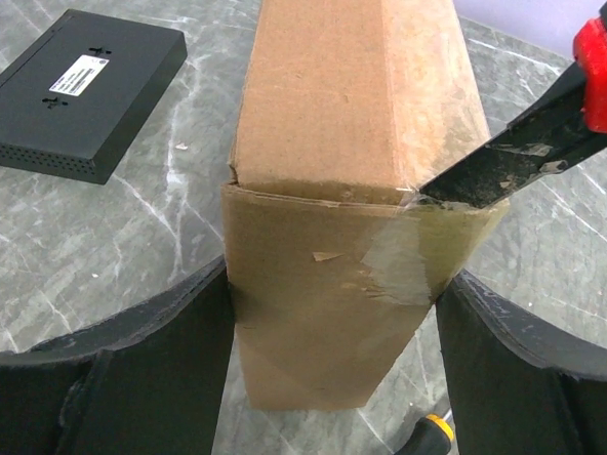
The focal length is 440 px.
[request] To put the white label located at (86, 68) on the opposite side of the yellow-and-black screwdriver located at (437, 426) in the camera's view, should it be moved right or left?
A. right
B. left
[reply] A
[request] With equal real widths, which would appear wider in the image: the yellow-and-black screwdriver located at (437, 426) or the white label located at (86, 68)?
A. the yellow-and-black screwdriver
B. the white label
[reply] A
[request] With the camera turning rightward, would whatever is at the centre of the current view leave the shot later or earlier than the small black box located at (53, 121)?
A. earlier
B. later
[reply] B
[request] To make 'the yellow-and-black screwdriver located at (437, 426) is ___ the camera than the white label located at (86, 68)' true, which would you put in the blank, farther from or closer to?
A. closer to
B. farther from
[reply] A
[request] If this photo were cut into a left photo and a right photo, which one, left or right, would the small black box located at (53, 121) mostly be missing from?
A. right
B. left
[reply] A
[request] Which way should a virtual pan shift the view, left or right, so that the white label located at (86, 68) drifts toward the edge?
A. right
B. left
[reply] A
